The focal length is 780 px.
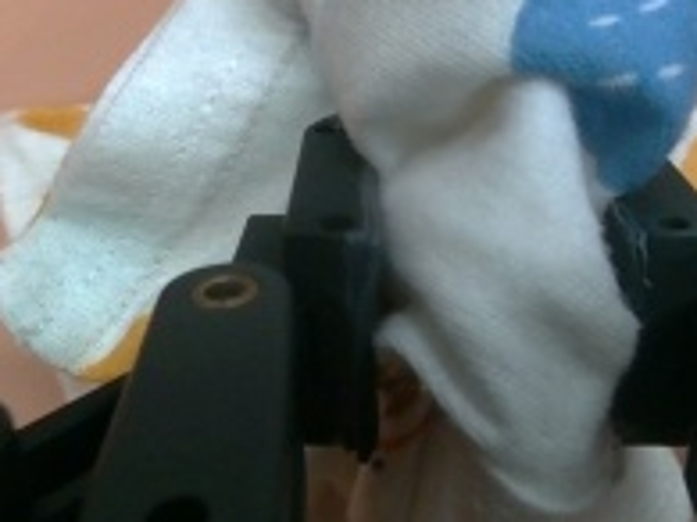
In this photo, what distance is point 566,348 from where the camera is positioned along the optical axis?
7.9 cm

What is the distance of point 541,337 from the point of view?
0.078 m

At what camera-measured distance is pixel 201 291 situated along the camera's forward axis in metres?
0.078

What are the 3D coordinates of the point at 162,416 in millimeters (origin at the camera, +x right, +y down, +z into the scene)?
(-14, 12, 62)

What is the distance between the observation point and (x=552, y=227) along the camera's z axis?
0.249 feet

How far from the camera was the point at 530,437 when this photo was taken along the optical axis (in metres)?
0.080

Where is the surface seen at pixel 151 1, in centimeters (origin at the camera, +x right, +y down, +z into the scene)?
(-3.5, -4.6, 14.0)

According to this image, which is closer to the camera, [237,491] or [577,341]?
[237,491]

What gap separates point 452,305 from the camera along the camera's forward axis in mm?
79

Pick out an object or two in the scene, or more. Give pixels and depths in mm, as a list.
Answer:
- cloth (498, 180): 77 mm

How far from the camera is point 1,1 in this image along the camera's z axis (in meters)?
0.139

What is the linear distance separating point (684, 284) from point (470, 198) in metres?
0.023

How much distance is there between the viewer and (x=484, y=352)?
0.079m

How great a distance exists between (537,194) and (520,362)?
0.017m

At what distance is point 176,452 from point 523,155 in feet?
0.138
